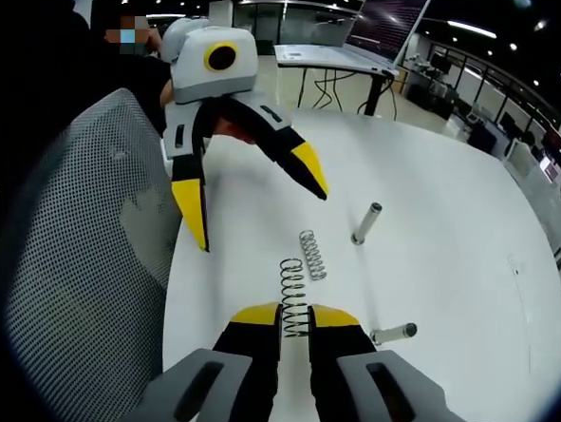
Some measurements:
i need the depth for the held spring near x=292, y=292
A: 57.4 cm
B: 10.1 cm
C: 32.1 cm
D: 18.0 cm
D: 18.0 cm

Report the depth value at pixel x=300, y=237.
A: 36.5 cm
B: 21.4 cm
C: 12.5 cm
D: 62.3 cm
B: 21.4 cm

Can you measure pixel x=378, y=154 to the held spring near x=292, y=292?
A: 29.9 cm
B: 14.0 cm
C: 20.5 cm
A: 29.9 cm

